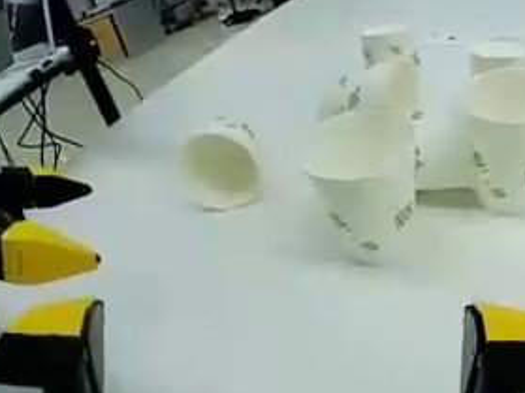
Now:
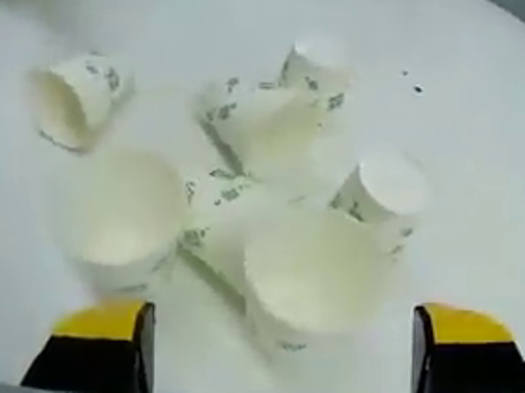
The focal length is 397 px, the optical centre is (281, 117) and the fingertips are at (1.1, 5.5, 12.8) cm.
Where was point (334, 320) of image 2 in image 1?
out of view
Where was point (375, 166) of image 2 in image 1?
[481, 47]
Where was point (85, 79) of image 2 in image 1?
[233, 132]
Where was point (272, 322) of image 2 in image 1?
[515, 136]
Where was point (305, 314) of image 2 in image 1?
out of view
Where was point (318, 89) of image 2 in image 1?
[401, 52]
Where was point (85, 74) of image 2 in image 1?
[229, 129]
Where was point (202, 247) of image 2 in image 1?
[423, 166]
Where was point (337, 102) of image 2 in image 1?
[417, 59]
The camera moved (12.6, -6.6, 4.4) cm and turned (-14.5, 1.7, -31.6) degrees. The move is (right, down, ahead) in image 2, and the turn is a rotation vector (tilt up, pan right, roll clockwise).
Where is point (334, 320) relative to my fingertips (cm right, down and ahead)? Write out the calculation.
Same point in image 1: out of view, so can't triangulate
Depth ≈ 16.9 cm
Right of the camera ≈ 2.5 cm
Down from the camera ≈ 9.6 cm
Offset = (right, down, depth) − fingertips = (2.5, 9.6, 16.9) − (1.1, 5.5, 12.8) = (1.4, 4.1, 4.1) cm
Between the fingers? no
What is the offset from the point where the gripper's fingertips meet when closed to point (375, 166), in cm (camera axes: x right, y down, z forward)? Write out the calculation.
Same point in image 1: (481, 47)
Lens distortion: too large to triangulate
Depth ≈ 24.8 cm
Right of the camera = (x − centre x) × depth / focal length = (375 − 281) × 24.8 / 397 = 5.9 cm
Down from the camera = (y − centre y) × depth / focal length = (166 − 117) × 24.8 / 397 = 3.1 cm
Offset = (right, down, depth) − fingertips = (5.9, 3.1, 24.8) − (1.1, 5.5, 12.8) = (4.8, -2.4, 12.0) cm
Between the fingers? no
